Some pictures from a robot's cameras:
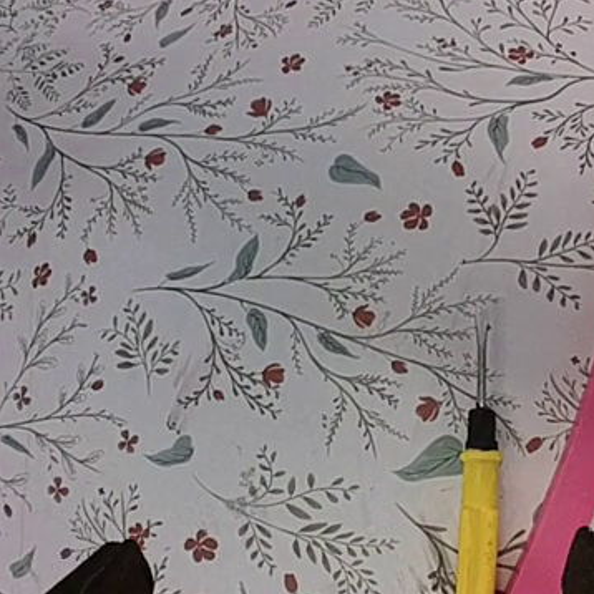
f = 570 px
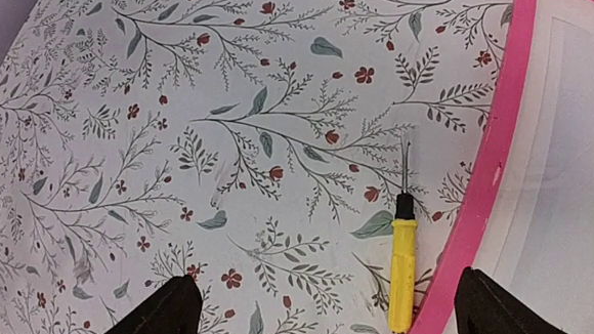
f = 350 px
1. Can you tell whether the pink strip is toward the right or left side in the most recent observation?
right
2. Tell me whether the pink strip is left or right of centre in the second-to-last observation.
right
